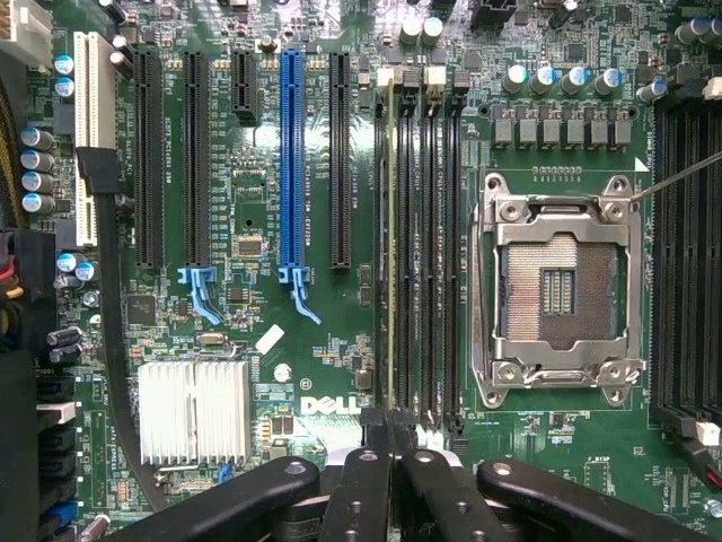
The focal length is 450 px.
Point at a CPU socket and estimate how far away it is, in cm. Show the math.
Location: (557, 315)
Opposite edges: (555, 197), (558, 387)
Span in the image = sqrt((558 - 555)**2 + (387 - 197)**2) = 190 px
Physical span ~ 8.3 cm
Depth = focal length * physical span / span in the image = 450 * 8.3 / 190 = 19.7 cm
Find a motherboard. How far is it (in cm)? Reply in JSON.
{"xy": [379, 209], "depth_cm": 19.3}
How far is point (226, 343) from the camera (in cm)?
19.5
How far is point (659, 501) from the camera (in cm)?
20.1
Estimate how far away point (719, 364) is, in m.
0.198
